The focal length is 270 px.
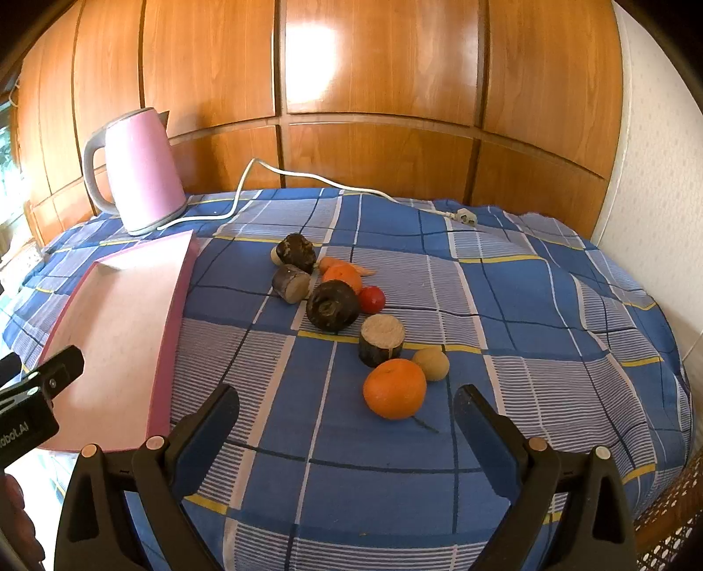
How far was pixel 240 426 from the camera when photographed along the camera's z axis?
0.528 feet

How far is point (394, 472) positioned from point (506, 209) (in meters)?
0.57

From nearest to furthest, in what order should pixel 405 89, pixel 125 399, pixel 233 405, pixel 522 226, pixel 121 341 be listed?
pixel 233 405
pixel 125 399
pixel 121 341
pixel 405 89
pixel 522 226

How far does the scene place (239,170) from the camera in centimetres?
51.1

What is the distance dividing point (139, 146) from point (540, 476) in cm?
59.0

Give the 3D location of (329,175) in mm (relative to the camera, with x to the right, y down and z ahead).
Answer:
(-33, -267, 505)

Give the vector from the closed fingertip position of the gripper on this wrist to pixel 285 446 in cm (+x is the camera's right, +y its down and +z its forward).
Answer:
(-4.0, 5.3, 2.4)

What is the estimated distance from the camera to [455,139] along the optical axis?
41.8cm

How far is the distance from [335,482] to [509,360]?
7.10 inches

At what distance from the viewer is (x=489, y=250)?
32.5 cm

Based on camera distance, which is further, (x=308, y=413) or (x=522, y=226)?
(x=522, y=226)

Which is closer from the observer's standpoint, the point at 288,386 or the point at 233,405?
the point at 233,405

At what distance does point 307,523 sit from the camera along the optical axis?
4.59 inches

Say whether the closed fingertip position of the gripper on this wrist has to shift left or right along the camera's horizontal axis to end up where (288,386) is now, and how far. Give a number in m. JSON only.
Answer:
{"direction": "left", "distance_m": 0.043}

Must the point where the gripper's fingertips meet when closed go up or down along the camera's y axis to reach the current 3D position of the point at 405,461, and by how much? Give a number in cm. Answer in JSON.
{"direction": "down", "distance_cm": 6.1}

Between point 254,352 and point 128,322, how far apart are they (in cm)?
16.1

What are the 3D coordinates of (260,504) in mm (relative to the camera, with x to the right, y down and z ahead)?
(-50, 117, 122)

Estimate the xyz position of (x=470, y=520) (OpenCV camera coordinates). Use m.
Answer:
(0.076, 0.130, 0.113)

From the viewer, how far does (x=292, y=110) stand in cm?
42.0

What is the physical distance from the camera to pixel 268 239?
14.14 inches

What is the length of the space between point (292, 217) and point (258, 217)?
6.0cm

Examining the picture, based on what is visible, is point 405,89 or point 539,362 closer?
point 539,362

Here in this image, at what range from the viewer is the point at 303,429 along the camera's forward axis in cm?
16.4

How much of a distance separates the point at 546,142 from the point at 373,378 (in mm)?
590

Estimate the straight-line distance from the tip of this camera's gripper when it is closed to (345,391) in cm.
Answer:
6.6

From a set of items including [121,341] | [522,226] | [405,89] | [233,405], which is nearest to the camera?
[233,405]

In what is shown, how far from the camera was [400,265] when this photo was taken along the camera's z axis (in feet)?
1.04
